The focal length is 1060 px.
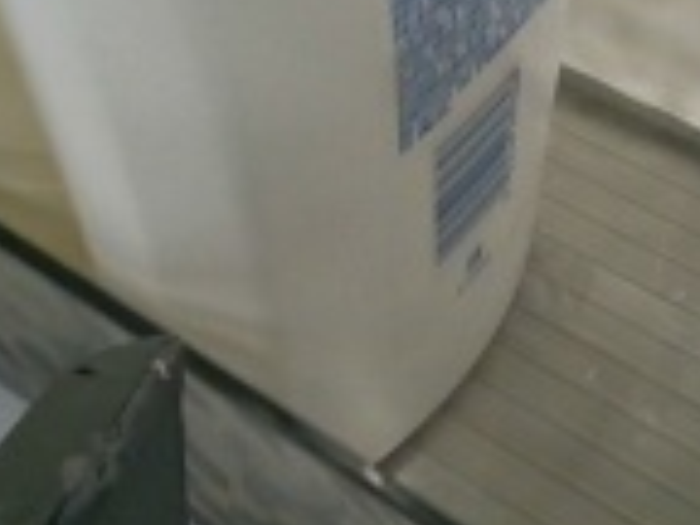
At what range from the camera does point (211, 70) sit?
119mm

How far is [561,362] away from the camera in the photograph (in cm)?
22.2

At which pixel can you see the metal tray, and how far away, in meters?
(386, 522), 0.130 meters

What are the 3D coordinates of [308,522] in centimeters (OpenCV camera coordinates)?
(-0.6, 3.8, 15.4)

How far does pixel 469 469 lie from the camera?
0.682 feet

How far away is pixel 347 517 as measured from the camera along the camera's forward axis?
0.453 ft

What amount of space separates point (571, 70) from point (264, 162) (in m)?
0.159

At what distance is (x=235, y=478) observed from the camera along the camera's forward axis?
0.162m

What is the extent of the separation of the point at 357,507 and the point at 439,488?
0.247ft

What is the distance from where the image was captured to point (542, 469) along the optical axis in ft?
0.680

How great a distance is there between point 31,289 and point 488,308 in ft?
0.300

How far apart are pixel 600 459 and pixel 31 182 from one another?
0.119 m

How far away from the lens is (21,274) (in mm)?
156

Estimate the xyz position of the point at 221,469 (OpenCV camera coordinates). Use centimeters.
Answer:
(-2.0, 3.2, 16.3)

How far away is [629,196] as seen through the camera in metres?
0.246
